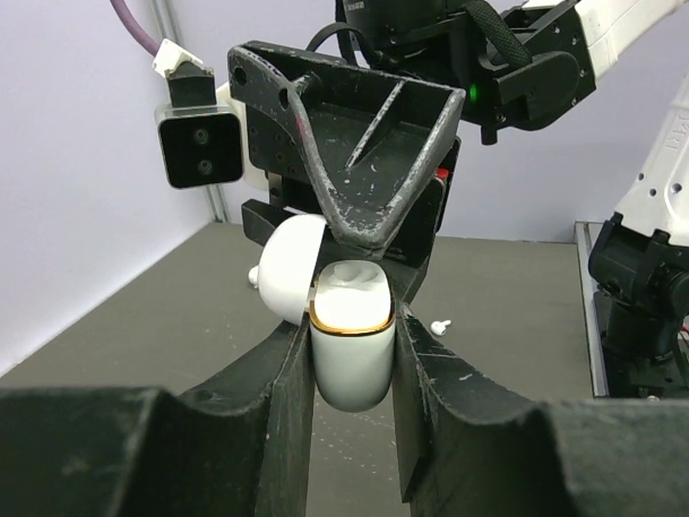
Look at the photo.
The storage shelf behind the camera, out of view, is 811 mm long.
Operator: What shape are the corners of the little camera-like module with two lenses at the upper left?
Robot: Rounded
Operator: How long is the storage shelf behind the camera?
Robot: The storage shelf is 811 mm long.
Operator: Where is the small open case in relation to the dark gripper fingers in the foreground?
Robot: The small case is held between the two dark gripper fingers.
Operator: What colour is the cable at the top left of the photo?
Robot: Purple
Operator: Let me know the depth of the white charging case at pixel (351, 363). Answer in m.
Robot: 0.112 m
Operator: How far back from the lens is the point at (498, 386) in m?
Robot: 0.082 m
